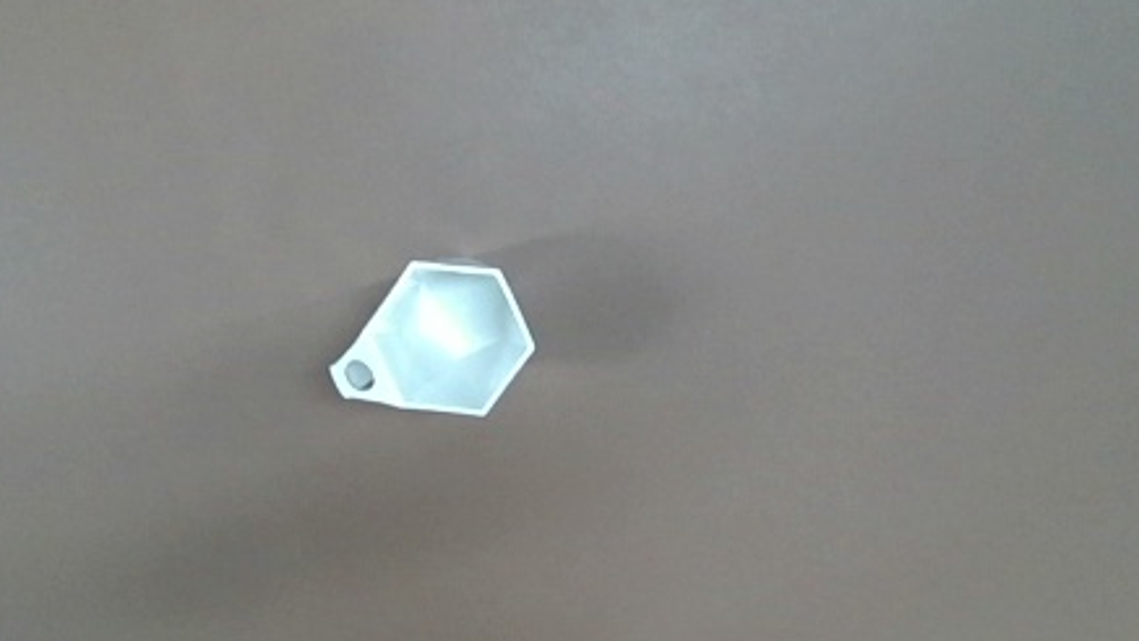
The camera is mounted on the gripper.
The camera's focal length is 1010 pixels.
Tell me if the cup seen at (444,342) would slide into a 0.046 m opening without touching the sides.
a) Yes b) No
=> b
